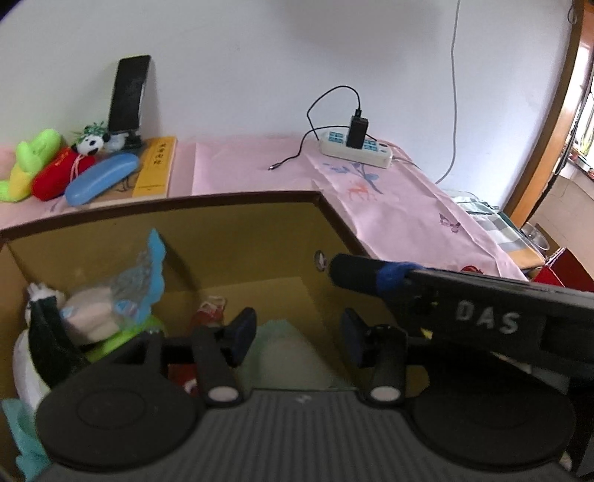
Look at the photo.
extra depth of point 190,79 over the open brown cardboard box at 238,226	21.9 centimetres.
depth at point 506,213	122.9 centimetres.
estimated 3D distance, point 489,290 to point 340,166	53.1 centimetres.
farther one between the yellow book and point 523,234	Point 523,234.
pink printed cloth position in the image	401,208
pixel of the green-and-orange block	Not in view.
